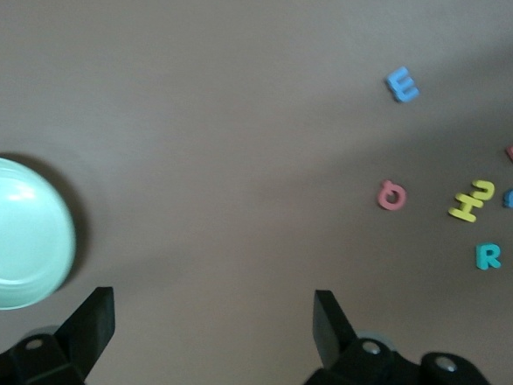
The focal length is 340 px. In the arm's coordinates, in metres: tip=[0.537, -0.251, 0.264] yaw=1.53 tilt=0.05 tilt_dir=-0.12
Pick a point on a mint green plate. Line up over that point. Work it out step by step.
Mint green plate: at (12, 222)
Where the gripper would land: (229, 197)
Offset right in the picture ≈ -0.281 m
Offset up in the picture ≈ -0.026 m
Picture right, in the arm's axes = (cos(yaw), sin(yaw)) = (cos(1.53), sin(1.53)) = (0.041, 0.999)
Picture up, in the arm's axes = (-sin(yaw), cos(yaw)) = (-0.999, 0.041)
Move = offset right * picture right + offset up * picture up = -0.281 * (0.041, 0.999) + (-0.026) * (-0.999, 0.041) = (0.014, -0.282) m
Target = tip + move = (0.537, -0.251) + (0.014, -0.282) = (0.551, -0.533) m
Length of the move = sqrt(0.014^2 + (-0.282)^2) = 0.282 m
Lined up already (within 0.02 m)? 0.282 >= 0.02, so no
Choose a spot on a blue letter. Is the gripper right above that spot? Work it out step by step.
Blue letter: at (488, 253)
Where the gripper would land: (229, 197)
Offset right in the picture ≈ 0.343 m
Offset up in the picture ≈ -0.084 m
Picture right, in the arm's axes = (cos(yaw), sin(yaw)) = (cos(1.53), sin(1.53)) = (0.041, 0.999)
Picture up, in the arm's axes = (-sin(yaw), cos(yaw)) = (-0.999, 0.041)
Move = offset right * picture right + offset up * picture up = 0.343 * (0.041, 0.999) + (-0.084) * (-0.999, 0.041) = (0.098, 0.339) m
Target = tip + move = (0.537, -0.251) + (0.098, 0.339) = (0.635, 0.088) m
Length of the move = sqrt(0.098^2 + 0.339^2) = 0.353 m
Lined up (within 0.02 m)? 0.353 >= 0.02, so no
